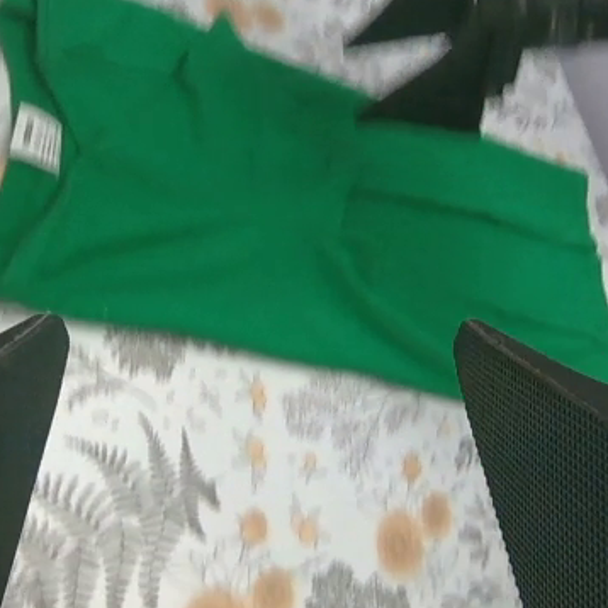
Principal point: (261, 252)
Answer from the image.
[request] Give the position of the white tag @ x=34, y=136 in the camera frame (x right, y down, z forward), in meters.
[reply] (-0.133, -0.068, 0.388)
